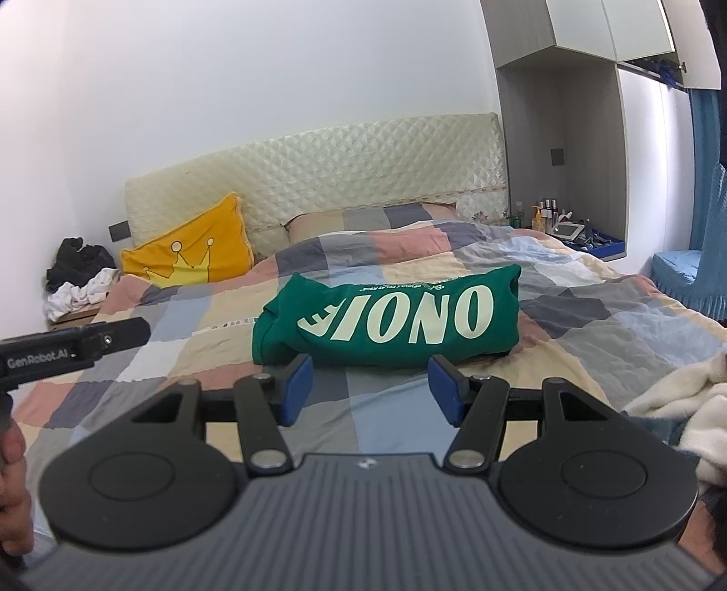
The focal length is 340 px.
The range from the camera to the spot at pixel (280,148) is 130 cm.
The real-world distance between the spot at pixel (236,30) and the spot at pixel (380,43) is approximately 67 cm.
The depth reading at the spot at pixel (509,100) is 131 cm.
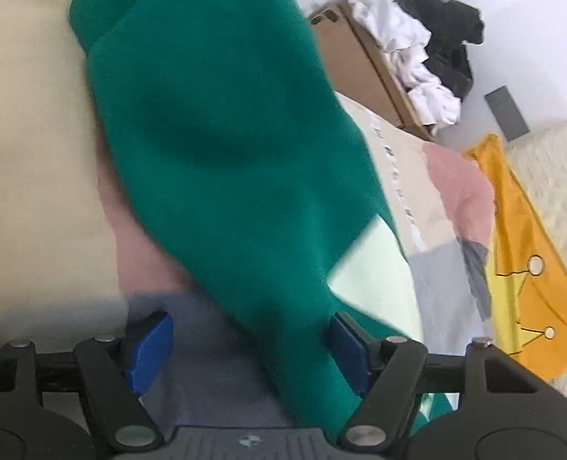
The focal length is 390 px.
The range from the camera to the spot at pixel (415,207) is 54 cm.
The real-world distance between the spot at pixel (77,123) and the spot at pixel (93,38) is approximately 5 cm.
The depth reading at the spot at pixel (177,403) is 14 cm.
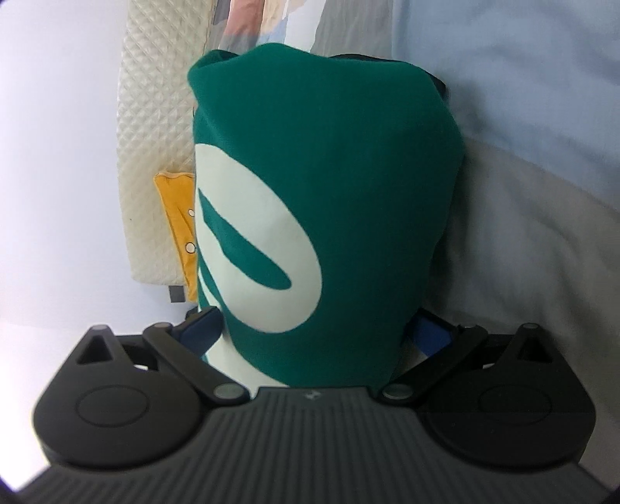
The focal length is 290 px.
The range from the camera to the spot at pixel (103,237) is 117 cm.
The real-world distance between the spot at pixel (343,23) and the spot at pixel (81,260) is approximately 164 cm.
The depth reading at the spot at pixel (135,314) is 147 cm.
